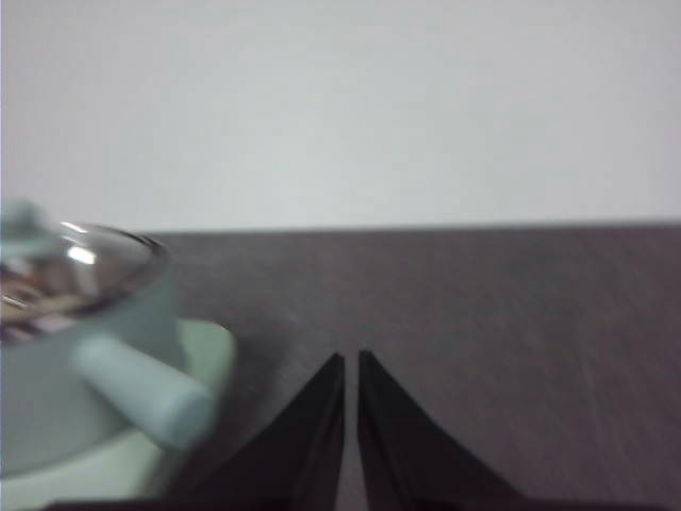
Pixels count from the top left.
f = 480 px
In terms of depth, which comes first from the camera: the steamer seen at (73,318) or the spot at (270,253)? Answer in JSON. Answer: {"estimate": "steamer seen at (73,318)"}
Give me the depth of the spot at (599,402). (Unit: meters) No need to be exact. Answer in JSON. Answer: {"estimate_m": 0.36}
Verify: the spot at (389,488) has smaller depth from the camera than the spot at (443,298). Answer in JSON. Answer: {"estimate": true}
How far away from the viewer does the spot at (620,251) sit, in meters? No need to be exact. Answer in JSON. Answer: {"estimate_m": 0.61}
